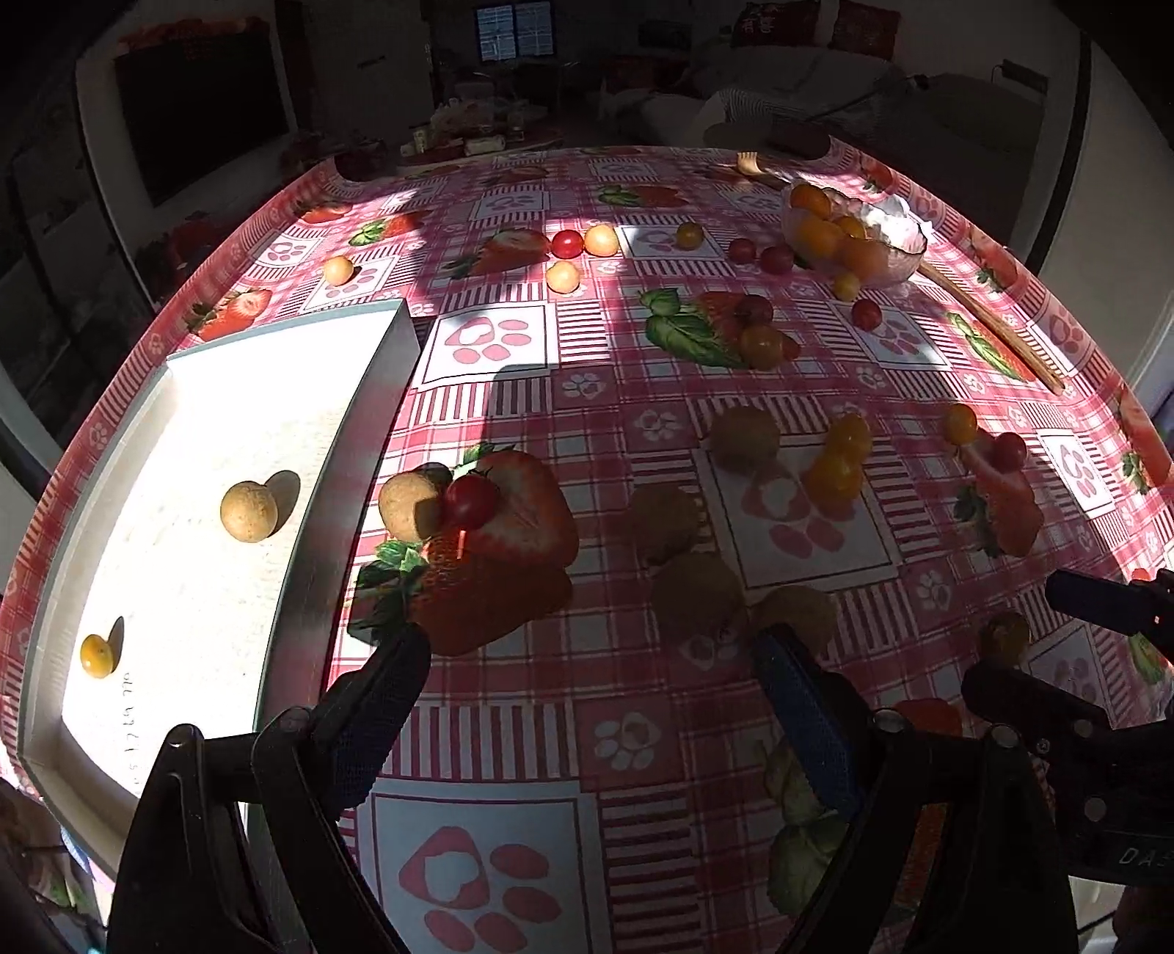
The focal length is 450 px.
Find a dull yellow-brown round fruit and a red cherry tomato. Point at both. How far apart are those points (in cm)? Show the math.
Dull yellow-brown round fruit: at (246, 505), depth ≈ 13.9 cm
Red cherry tomato: at (470, 498), depth ≈ 15.1 cm
Offset in the image plane ≈ 9.2 cm
Depth offset = 15.1 - 13.9 = 1.2 cm
Straight-line distance = √(offset in the image plane² + depth offset²) = √(9.2² + 1.2²) = 9.3 cm
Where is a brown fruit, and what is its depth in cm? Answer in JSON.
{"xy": [743, 435], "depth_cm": 15.7}
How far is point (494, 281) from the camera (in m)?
0.262
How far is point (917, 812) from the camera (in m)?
0.042
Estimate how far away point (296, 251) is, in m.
0.352
